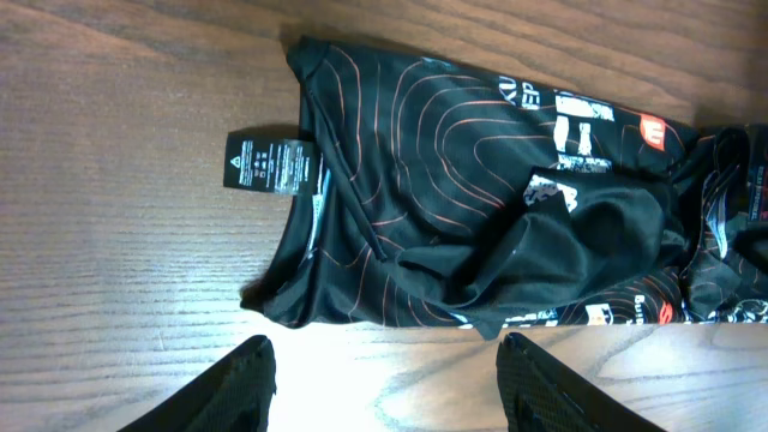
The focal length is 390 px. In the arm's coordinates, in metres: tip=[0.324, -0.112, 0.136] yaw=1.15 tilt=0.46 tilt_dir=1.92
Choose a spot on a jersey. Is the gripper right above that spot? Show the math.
Jersey: at (480, 204)
Where the gripper would land: (304, 241)
Gap right in the image: about 0.110 m
Gap up in the image: about 0.019 m
Image right, in the arm's axes = (cos(yaw), sin(yaw)) = (cos(1.15), sin(1.15)) = (0.408, 0.913)
Image up, in the arm's axes = (-sin(yaw), cos(yaw)) = (-0.913, 0.408)
Move = gap right * image right + gap up * image up = 0.110 * (0.408, 0.913) + 0.019 * (-0.913, 0.408) = (0.028, 0.108) m
Goal = tip + move = (0.324, -0.112) + (0.028, 0.108) = (0.352, -0.004) m
Length of the move = sqrt(0.028^2 + 0.108^2) = 0.112 m
Lined up (within 0.02 m)? 0.112 >= 0.02, so no
